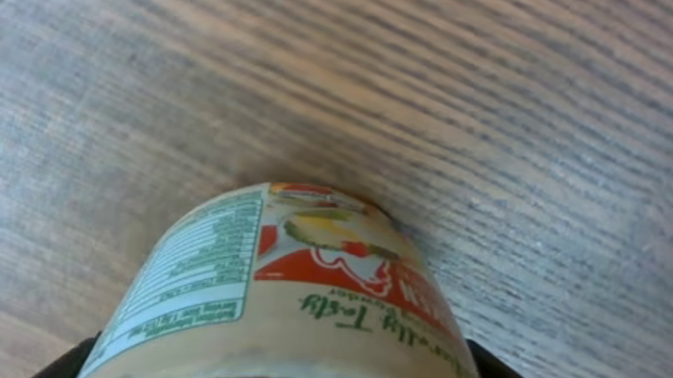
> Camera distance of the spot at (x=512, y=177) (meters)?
Approx. 0.107 meters.
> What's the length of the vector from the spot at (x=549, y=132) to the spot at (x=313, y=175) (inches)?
Approx. 1.9 inches.
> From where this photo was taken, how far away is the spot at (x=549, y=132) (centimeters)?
Approx. 10.4 centimeters.
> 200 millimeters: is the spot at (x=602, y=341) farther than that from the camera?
No.
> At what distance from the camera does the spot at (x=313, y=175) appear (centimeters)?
Approx. 10.5 centimeters.
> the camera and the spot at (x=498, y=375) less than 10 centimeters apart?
Yes.
